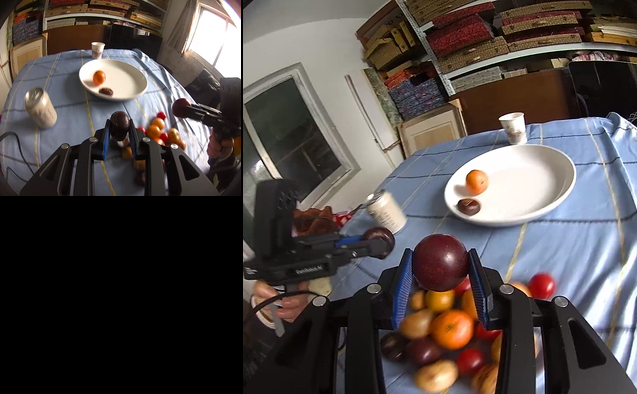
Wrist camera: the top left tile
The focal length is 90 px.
Looking at the picture, what's the actual width of the dark brown wrinkled fruit at (119, 122)?
A. 19.2 centimeters
B. 9.5 centimeters
C. 4.7 centimeters
D. 2.3 centimeters
-> D
Can you tell how far the dark brown wrinkled fruit at (119, 122) is from the camera?
A. 22.8 centimeters
B. 2.2 centimeters
C. 10.5 centimeters
D. 4.9 centimeters
-> C
How far is the white drink can at (40, 107) from where the picture was taken?
A. 13.0 centimeters
B. 9.1 centimeters
-> A
